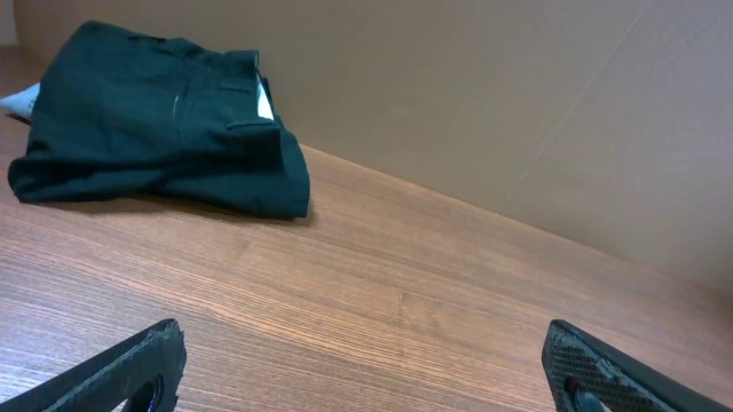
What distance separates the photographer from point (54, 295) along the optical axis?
260mm

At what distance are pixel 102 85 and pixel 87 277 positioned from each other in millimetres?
213

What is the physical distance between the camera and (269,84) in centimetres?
57.5

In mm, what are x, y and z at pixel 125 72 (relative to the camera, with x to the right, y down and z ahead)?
(-279, -155, 424)

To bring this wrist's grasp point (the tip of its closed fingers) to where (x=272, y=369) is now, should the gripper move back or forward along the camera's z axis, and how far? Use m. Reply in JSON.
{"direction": "forward", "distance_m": 0.175}

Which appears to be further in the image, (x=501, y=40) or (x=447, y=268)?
(x=501, y=40)

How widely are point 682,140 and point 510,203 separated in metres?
0.27

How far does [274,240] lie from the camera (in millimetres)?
392

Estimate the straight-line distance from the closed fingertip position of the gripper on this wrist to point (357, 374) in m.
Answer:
0.22

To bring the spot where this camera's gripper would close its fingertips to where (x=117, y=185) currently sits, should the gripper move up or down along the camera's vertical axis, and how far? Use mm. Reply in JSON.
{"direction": "up", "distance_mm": 53}

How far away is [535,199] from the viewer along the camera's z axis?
641 mm

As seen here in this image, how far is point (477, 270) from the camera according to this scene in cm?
47.8

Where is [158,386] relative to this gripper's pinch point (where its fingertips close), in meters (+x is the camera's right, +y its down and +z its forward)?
(-0.046, 0.007, -0.012)

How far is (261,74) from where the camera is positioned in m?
0.57

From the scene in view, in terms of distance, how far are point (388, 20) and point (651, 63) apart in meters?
0.38

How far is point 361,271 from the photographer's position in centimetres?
39.9

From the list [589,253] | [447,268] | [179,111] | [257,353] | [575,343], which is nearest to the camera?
[575,343]

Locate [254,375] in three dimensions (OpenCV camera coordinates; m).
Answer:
(-0.080, 0.120, 0.261)

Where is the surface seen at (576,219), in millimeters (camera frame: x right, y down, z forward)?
(371, 22, 655)

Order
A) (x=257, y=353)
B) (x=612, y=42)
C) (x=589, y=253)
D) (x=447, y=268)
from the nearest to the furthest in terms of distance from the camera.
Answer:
(x=257, y=353), (x=447, y=268), (x=612, y=42), (x=589, y=253)

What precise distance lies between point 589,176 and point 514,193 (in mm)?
121

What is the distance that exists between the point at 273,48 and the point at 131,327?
16.93 inches

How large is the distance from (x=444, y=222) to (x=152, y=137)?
39.5 centimetres

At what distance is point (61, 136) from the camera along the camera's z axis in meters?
0.34

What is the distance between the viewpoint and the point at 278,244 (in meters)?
0.39

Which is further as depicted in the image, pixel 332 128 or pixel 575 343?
pixel 332 128

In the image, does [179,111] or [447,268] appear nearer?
[179,111]
